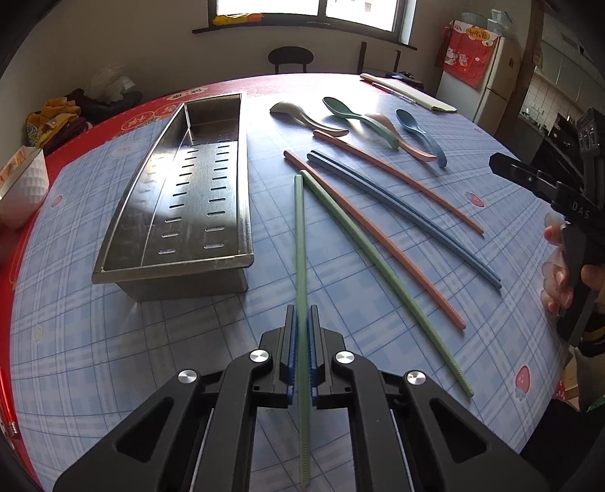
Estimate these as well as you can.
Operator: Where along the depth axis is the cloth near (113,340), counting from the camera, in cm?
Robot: about 11 cm
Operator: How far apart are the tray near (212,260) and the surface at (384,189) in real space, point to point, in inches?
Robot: about 6 in
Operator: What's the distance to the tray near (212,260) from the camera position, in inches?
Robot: about 4 in
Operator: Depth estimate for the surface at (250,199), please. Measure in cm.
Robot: about 19 cm
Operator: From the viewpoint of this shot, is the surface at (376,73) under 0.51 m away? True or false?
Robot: false
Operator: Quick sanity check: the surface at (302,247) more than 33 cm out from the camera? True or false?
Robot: false
